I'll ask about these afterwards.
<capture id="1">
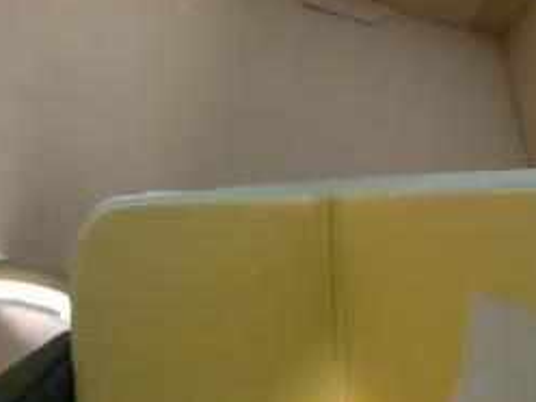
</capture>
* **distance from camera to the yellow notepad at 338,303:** 82 mm
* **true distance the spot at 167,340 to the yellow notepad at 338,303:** 20 mm
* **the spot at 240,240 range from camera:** 82 mm
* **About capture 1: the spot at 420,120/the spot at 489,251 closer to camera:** the spot at 489,251
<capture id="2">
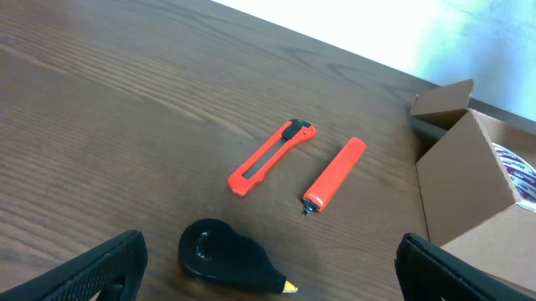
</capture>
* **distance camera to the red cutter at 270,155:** 295 mm
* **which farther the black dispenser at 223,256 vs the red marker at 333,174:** the red marker
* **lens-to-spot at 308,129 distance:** 336 mm
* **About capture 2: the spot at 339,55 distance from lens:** 546 mm
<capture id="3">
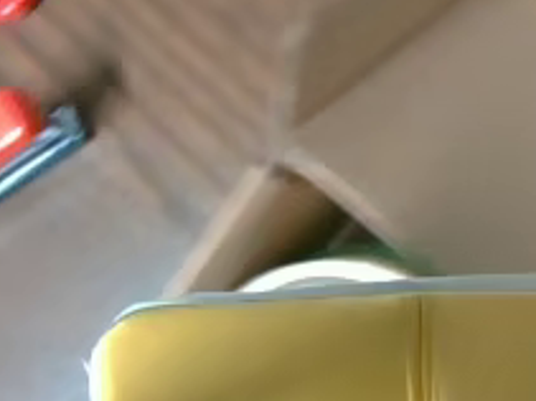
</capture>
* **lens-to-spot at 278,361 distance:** 82 mm
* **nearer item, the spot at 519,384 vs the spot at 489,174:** the spot at 519,384
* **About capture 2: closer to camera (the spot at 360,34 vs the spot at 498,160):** the spot at 498,160
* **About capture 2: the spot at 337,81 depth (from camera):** 469 mm
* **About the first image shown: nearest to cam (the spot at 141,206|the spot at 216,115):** the spot at 141,206
